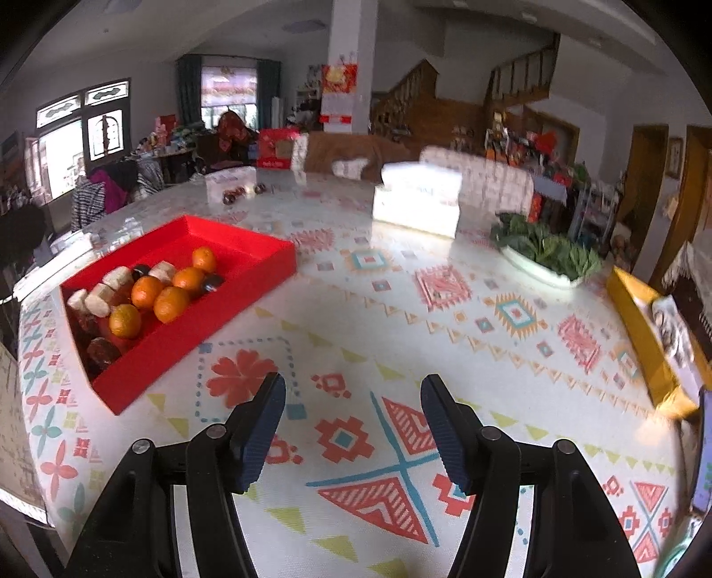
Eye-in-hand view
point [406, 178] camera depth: 41.0 centimeters.
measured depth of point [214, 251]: 32.0 centimeters.
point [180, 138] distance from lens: 266.1 centimeters.
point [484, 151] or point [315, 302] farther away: Point [484, 151].
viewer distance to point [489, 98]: 247.2 centimeters.
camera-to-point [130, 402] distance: 14.3 centimeters.
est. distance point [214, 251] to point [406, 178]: 31.6 centimeters.
